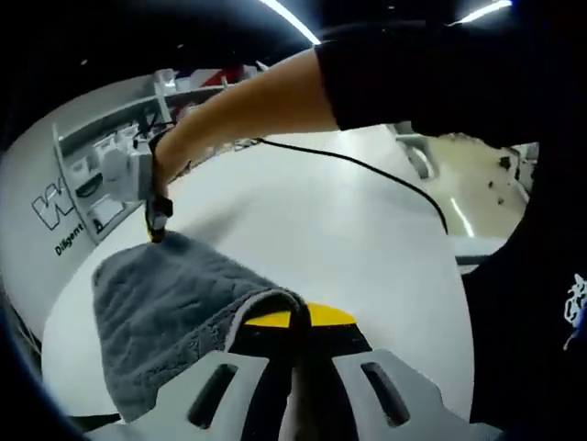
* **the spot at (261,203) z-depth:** 32.2 cm
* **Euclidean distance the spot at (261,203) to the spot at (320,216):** 12.4 cm
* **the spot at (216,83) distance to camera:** 351.5 cm
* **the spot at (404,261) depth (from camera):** 14.2 cm
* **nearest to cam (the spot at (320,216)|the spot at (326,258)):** The spot at (326,258)
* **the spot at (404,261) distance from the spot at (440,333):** 7.0 cm
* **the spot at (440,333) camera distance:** 8.2 cm
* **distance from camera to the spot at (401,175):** 26.5 cm
